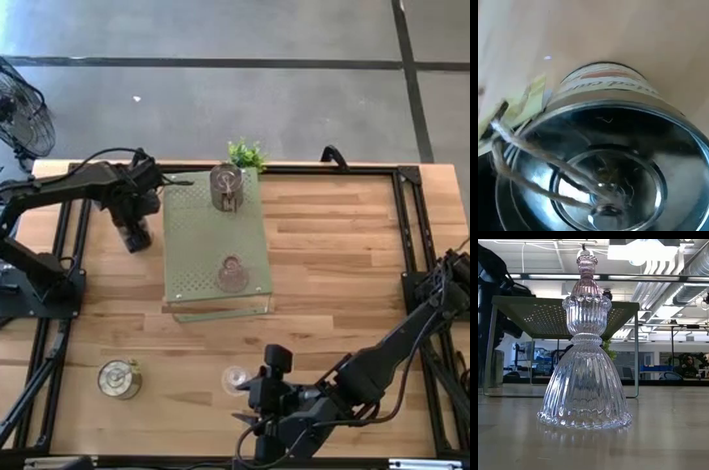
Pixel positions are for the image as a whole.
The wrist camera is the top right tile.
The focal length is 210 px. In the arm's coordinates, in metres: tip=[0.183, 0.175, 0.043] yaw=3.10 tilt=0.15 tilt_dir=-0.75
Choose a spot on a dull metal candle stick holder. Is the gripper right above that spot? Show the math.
Dull metal candle stick holder: at (621, 154)
Spot straight below the gripper: (603, 153)
Gap right in the image ≈ 0.006 m
Gap up in the image ≈ 0.016 m
Image right, in the arm's axes = (cos(yaw), sin(yaw)) = (cos(3.10), sin(3.10)) = (-0.999, 0.042)
Image up, in the arm's axes = (-sin(yaw), cos(yaw)) = (-0.042, -0.999)
Move = gap right × image right + gap up × image up = 0.006 × (-0.999, 0.042) + 0.016 × (-0.042, -0.999) = (-0.007, -0.016) m
Target = tip + move = (0.183, 0.175) + (-0.007, -0.016) = (0.176, 0.159) m
Distance to move = √((-0.007)² + (-0.016)²) = 0.017 m
Lined up (within 0.02 m)? 0.017 < 0.02, so yes
